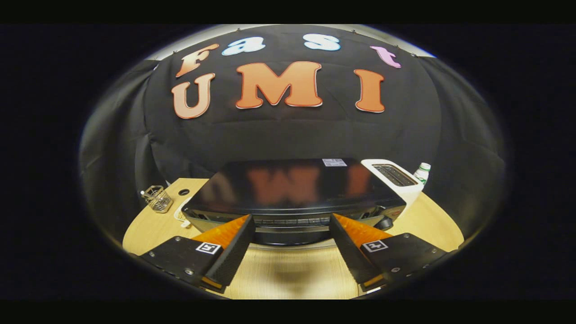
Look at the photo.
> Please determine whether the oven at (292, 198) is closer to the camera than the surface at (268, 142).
yep
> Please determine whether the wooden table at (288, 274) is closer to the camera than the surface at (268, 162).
yep
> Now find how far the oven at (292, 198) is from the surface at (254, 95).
54.9 cm
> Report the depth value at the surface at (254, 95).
54.9 cm
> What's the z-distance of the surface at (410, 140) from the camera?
63.2 cm
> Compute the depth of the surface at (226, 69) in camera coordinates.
47.5 cm
